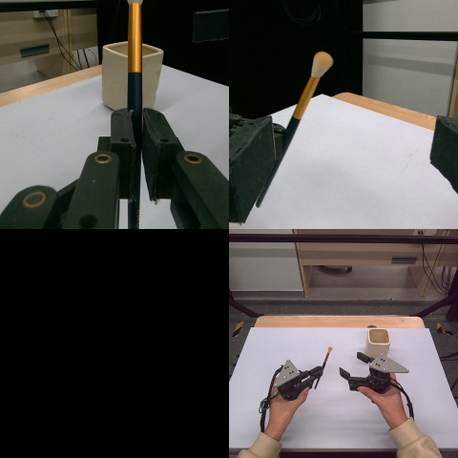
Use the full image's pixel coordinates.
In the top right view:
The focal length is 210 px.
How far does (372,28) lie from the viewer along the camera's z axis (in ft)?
5.253

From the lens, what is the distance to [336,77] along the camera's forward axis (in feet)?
5.464

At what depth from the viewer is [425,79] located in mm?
1489

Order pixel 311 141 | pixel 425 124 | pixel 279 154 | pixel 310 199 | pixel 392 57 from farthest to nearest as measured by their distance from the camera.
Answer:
pixel 392 57 → pixel 425 124 → pixel 311 141 → pixel 310 199 → pixel 279 154

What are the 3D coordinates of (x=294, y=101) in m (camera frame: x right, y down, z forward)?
(-0.376, -0.098, 1.572)

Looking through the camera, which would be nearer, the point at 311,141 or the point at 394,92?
the point at 311,141

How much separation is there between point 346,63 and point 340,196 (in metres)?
1.409

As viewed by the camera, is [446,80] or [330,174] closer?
[330,174]

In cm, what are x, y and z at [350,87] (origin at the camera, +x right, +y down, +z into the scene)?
(5.7, -22.2, 169.8)

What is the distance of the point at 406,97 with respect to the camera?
163.8 centimetres

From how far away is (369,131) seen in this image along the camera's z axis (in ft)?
1.413

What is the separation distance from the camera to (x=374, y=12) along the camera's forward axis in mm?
1546

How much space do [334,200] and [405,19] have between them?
141.3cm

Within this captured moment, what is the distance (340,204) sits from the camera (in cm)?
27.4

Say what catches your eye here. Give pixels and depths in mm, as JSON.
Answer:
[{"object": "brush", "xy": [305, 97], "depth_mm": 152}]

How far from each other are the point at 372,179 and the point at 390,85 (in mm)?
1484

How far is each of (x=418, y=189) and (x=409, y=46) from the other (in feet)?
4.579

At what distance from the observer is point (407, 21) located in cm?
139.0
